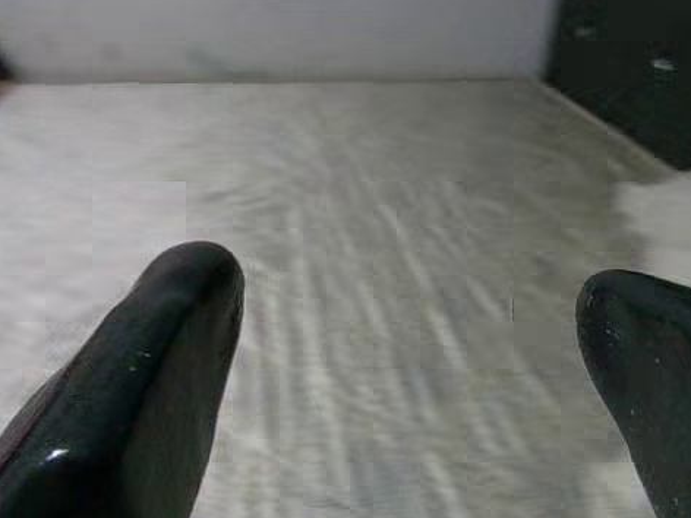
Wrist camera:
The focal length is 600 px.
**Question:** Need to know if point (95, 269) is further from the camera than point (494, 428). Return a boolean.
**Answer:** true

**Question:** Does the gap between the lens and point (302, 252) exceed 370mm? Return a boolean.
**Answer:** true

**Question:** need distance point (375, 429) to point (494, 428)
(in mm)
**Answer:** 110mm

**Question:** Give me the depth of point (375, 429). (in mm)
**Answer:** 546mm

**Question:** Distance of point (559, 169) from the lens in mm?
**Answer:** 1032mm

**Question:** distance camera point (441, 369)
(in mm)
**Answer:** 614mm

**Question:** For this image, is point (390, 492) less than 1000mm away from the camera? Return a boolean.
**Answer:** true

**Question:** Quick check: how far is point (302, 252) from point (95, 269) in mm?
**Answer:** 251mm

